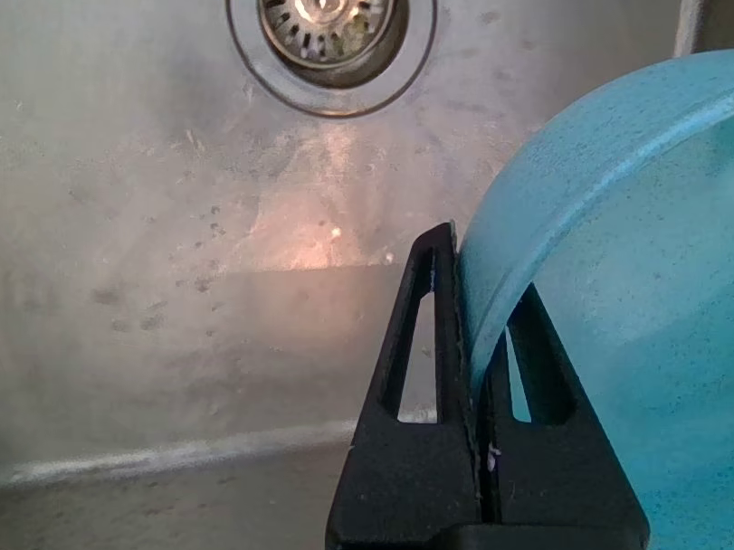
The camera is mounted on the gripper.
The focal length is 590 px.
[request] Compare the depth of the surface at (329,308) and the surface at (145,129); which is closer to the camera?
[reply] surface at (145,129)
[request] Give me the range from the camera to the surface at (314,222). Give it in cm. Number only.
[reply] 35
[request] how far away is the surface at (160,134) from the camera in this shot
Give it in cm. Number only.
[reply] 31
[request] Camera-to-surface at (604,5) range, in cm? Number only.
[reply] 35
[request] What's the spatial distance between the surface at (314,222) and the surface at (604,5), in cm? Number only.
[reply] 22
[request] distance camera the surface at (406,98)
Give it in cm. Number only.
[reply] 34
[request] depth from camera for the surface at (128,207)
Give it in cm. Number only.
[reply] 31
